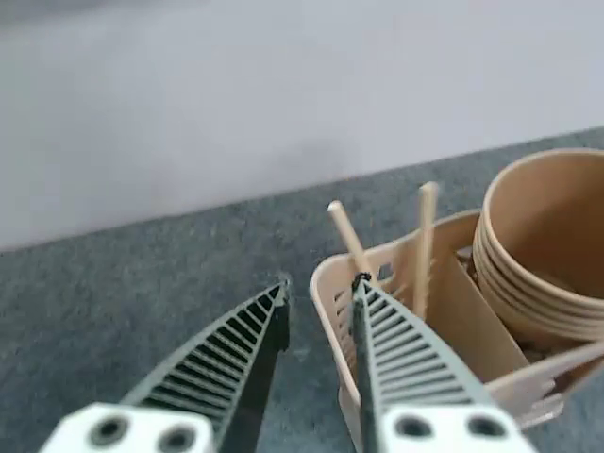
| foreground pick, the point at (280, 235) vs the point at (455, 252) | point at (455, 252) |
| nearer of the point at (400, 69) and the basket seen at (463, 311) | basket seen at (463, 311) |
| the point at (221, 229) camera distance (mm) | 429 |
